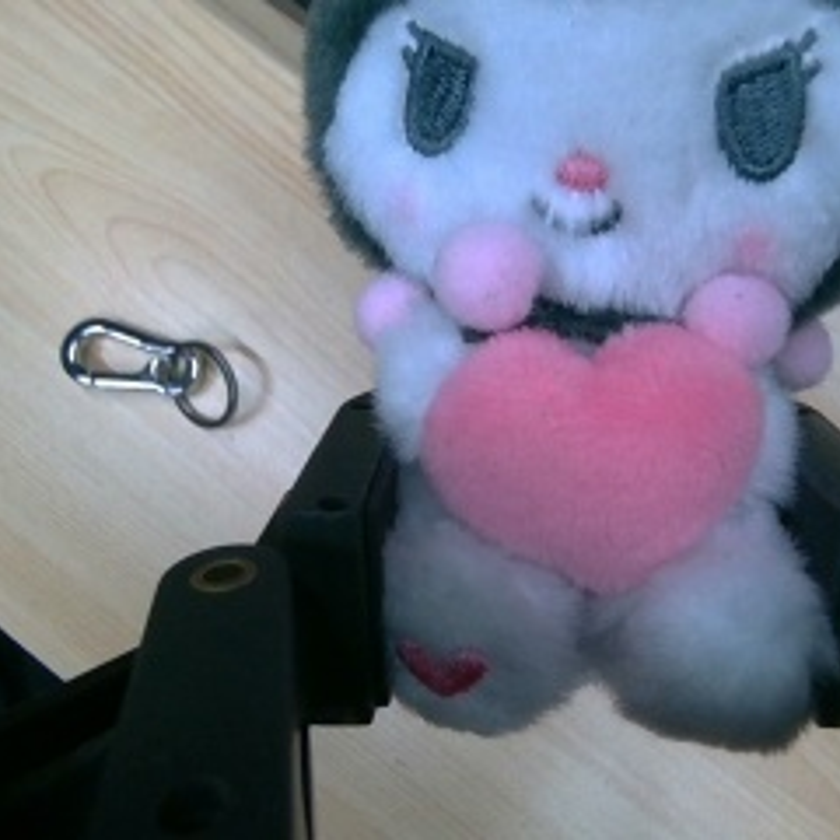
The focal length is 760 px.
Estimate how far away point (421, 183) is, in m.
0.082
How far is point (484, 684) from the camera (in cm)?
8.1
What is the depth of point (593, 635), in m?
0.080
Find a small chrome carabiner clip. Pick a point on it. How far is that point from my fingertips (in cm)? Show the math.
Where the fingertips would meet: pixel (569, 464), depth ≈ 11.2 cm
Small chrome carabiner clip: pixel (173, 372), depth ≈ 25.0 cm
Ahead = object depth - fingertip depth = 25.0 - 11.2 = 13.8 cm
Right of the fingertips ≈ -12.0 cm
Down from the fingertips ≈ -2.2 cm
Total distance = sqrt(ahead^2 + right^2 + down^2) = sqrt(13.8^2 + (-12.0)^2 + (-2.2)^2) = 18.4 cm
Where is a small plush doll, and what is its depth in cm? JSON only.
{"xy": [631, 173], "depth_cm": 7.8}
